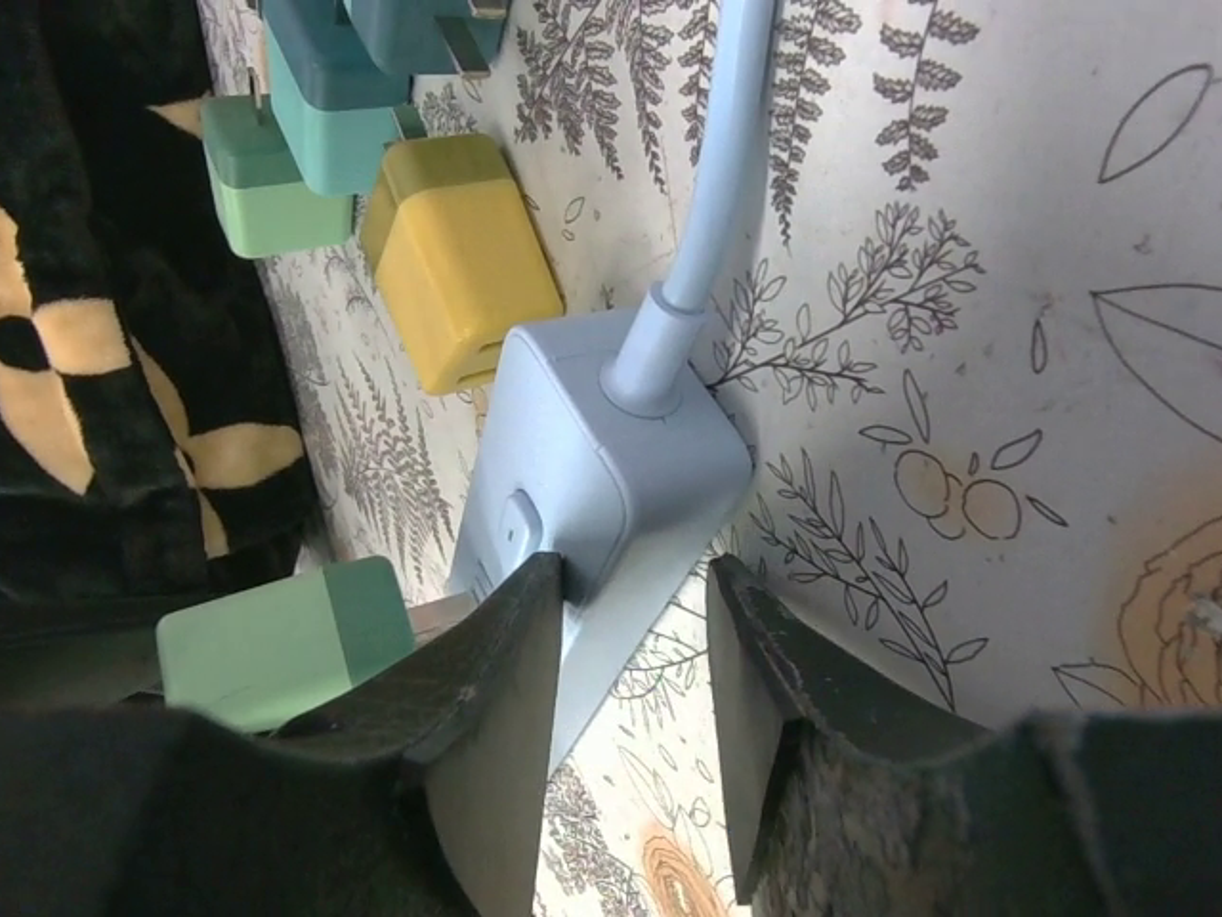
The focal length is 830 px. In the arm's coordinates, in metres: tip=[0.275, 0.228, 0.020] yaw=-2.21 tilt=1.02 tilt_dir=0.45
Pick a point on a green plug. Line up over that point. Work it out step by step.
Green plug: at (281, 640)
Going straight down, the gripper lands at: (635, 569)
Error right in the picture: about -0.039 m
Error up in the picture: about -0.016 m
Picture right, in the arm's axes = (cos(yaw), sin(yaw)) = (cos(-2.21), sin(-2.21)) = (-0.597, -0.803)
Picture up, in the arm's axes = (-sin(yaw), cos(yaw)) = (0.803, -0.597)
Move = error right * picture right + error up * picture up = -0.039 * (-0.597, -0.803) + (-0.016) * (0.803, -0.597) = (0.010, 0.041) m
Goal = tip + move = (0.275, 0.228) + (0.010, 0.041) = (0.285, 0.269) m
Distance to move = sqrt(0.010^2 + 0.041^2) = 0.042 m
Lined up before moving (within 0.02 m)? 0.042 >= 0.02, so no
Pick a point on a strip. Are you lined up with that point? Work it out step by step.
Strip: at (608, 459)
Going straight down, the gripper lands at: (635, 569)
Error right in the picture: about 0.009 m (measured in the arm's xy plane; from this camera angle, the point appears left of the landing spot)
Error up in the picture: about 0.029 m
Picture right, in the arm's axes = (cos(yaw), sin(yaw)) = (cos(-2.21), sin(-2.21)) = (-0.597, -0.803)
Picture up, in the arm's axes = (-sin(yaw), cos(yaw)) = (0.803, -0.597)
Move = error right * picture right + error up * picture up = 0.009 * (-0.597, -0.803) + 0.029 * (0.803, -0.597) = (0.018, -0.025) m
Goal = tip + move = (0.275, 0.228) + (0.018, -0.025) = (0.293, 0.203) m
Distance to move = sqrt(0.018^2 + (-0.025)^2) = 0.031 m
Lined up (within 0.02 m)? 0.031 >= 0.02, so no
